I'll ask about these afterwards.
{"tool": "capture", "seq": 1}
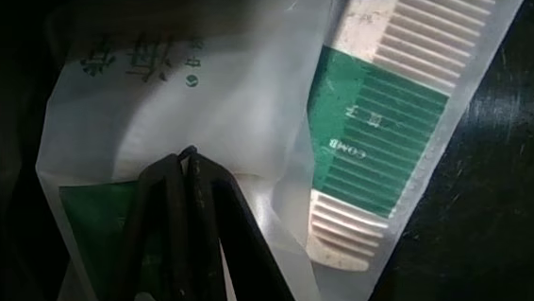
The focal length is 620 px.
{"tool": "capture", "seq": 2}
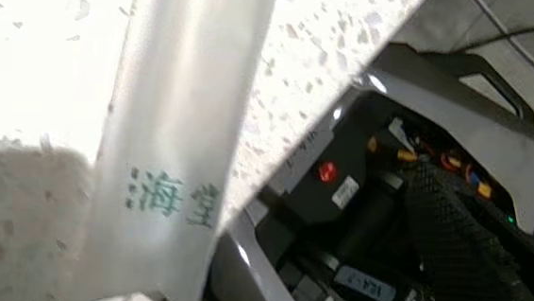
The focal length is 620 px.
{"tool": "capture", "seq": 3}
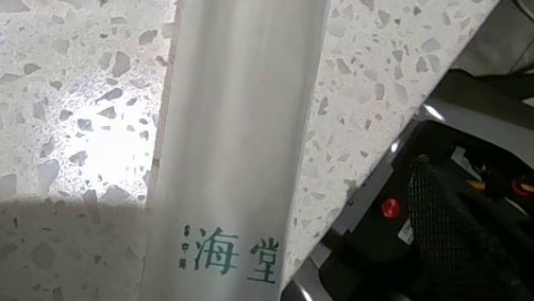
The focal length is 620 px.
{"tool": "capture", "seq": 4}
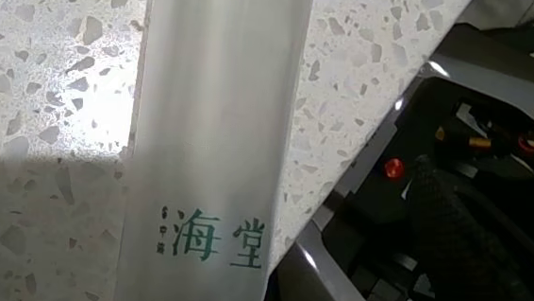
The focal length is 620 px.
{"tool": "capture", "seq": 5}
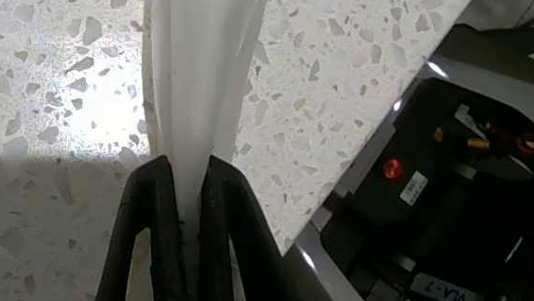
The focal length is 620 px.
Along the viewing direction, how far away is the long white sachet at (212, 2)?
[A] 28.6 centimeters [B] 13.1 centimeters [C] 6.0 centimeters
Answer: [B]
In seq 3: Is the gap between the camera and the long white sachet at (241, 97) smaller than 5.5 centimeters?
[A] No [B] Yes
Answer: [A]
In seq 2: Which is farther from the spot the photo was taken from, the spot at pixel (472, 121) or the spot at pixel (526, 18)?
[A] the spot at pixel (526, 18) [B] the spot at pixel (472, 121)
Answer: [A]
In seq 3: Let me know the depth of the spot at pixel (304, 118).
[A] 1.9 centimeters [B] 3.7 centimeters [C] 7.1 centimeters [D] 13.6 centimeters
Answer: [D]
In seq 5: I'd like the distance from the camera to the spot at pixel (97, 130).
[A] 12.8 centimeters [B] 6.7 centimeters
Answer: [A]
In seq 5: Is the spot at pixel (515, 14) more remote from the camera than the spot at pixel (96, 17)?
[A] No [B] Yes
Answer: [B]
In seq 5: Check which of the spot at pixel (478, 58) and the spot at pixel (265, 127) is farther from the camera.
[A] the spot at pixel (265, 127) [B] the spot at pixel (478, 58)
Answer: [B]
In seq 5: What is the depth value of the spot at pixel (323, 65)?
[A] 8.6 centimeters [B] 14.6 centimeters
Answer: [B]
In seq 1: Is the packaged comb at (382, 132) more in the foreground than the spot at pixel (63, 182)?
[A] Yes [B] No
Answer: [B]
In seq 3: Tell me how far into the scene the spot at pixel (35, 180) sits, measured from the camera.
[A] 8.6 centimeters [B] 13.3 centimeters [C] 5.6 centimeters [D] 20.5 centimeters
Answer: [B]
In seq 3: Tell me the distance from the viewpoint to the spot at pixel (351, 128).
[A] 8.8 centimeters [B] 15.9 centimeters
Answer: [B]
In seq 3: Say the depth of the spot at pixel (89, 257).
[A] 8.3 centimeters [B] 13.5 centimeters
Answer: [B]
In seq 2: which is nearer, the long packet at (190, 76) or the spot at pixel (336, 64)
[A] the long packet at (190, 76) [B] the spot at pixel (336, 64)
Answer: [A]
